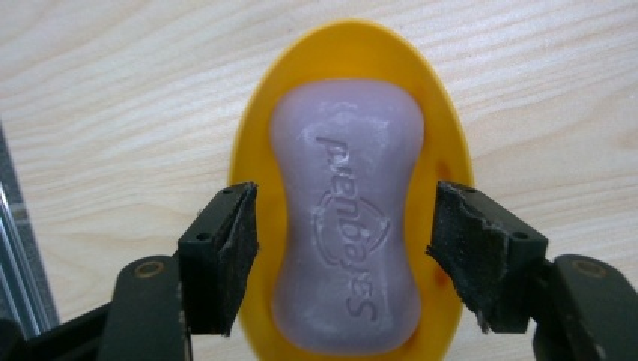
Input: The lilac soap bar at pixel column 346, row 218 — depth (cm)?
Output: 8.7
Input: distance from camera to the surface at column 533, row 91 (cm)?
Output: 15.0
Input: how far away is the surface at column 489, row 51 from the camera in this shot
I need it in cm.
Output: 14.9
Input: how far away is the surface at column 218, row 322 from the camera in this shot
I need it in cm.
Output: 7.0
Input: How far is the surface at column 169, row 251 from where the picture was taken (cm)?
Output: 16.2
Input: Does the gap between the lens and the surface at column 485, row 45 exceed 7 centimeters?
Output: Yes
Input: Camera distance of the surface at column 560, row 149 (cm)?
Output: 15.2
